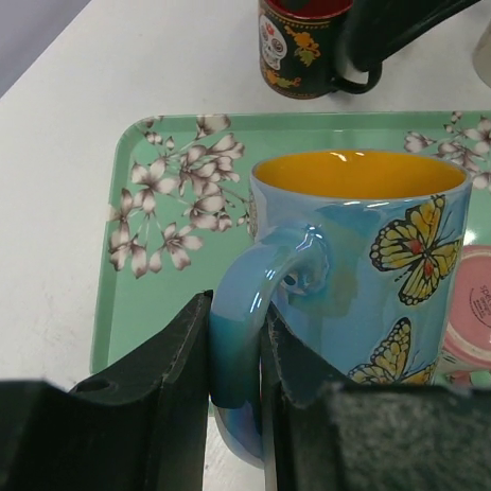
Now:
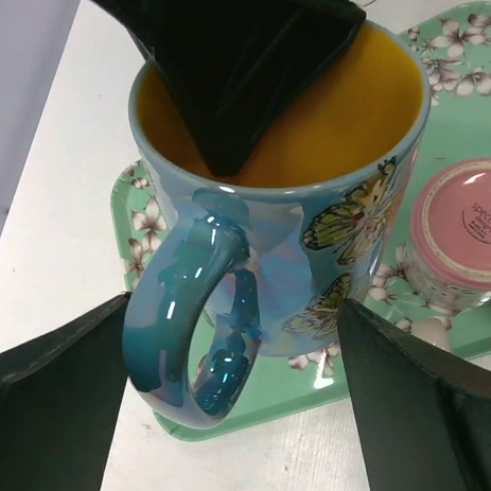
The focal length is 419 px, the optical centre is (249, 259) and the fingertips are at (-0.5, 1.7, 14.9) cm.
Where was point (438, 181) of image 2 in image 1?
[462, 255]
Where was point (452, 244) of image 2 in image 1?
[456, 313]
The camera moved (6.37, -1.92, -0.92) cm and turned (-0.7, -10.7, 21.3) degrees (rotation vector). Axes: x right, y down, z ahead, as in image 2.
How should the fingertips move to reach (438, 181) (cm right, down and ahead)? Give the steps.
Match in image 1: (462, 255)
Lens distortion: small
Corrected for the turn = (462, 255) rotated by (0.7, 10.7, -21.3) degrees = (551, 147)
Parallax in x = 551 - 438 = 113 px
Pixels from centre = 551 - 249 = 302 px
Depth = (focal length · move right - pixels from centre · move ahead) / parallax = (419 · 6.37 - 302 · (-0.92)) / 113 = (2669.03 - (-277.84)) / 113 = 2946.87 / 113 = 26.1 cm
Right of the camera = (x - centre x) · depth / focal length = (438 - 249) · 26.1 / 419 = 11.8 cm
Down from the camera = (y - centre y) · depth / focal length = (181 - 259) · 26.1 / 419 = -4.9 cm
From the fingertips = (right, down, depth) - fingertips = (11.8, -4.9, 26.1) - (-0.5, 1.7, 14.9) = (12.3, -6.6, 11.2) cm
Between the fingers? no
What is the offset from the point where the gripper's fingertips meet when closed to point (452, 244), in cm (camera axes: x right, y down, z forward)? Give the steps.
Match in image 1: (456, 313)
Lens distortion: small
Corrected for the turn = (456, 313) rotated by (0.7, 10.7, -21.3) degrees = (568, 210)
Parallax in x = 568 - 452 = 116 px
Pixels from centre = 568 - 249 = 319 px
Depth = (focal length · move right - pixels from centre · move ahead) / parallax = (419 · 6.37 - 319 · (-0.92)) / 116 = (2669.03 - (-293.48)) / 116 = 2962.51 / 116 = 25.5 cm
Right of the camera = (x - centre x) · depth / focal length = (452 - 249) · 25.5 / 419 = 12.4 cm
Down from the camera = (y - centre y) · depth / focal length = (244 - 259) · 25.5 / 419 = -0.9 cm
From the fingertips = (right, down, depth) - fingertips = (12.4, -0.9, 25.5) - (-0.5, 1.7, 14.9) = (12.9, -2.6, 10.6) cm
Between the fingers? no
